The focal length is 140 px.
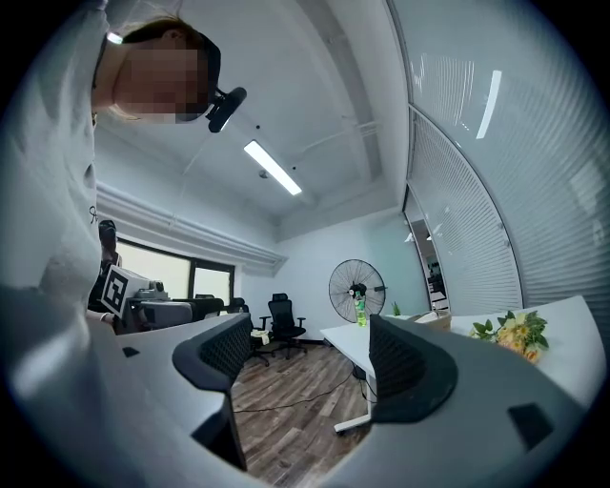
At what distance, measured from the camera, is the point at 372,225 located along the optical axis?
2.69m

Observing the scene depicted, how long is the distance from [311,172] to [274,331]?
125.83 inches

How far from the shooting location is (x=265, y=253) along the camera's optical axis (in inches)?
120.25

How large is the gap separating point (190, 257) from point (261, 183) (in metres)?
2.01

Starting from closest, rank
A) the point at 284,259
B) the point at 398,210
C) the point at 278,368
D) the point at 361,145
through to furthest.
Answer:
1. the point at 278,368
2. the point at 361,145
3. the point at 398,210
4. the point at 284,259

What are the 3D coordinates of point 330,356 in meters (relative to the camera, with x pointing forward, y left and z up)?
(1.983, -0.396, -1.815)

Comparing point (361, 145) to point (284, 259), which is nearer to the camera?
point (361, 145)

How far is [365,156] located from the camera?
237.3cm

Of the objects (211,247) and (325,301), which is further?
(325,301)

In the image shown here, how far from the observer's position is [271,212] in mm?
3776

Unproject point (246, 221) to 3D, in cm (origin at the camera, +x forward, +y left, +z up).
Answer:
(308.2, 133.2, 52.8)

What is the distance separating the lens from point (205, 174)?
232.7 cm

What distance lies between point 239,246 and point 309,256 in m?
1.48

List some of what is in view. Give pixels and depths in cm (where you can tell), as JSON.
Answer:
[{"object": "black office chair", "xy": [283, 334], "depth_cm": 223.9}, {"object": "standing fan", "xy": [356, 285]}]

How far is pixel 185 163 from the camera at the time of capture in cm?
194.7

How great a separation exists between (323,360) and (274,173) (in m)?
2.96

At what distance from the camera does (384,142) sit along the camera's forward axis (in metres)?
1.88

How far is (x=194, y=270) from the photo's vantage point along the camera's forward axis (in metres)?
2.19
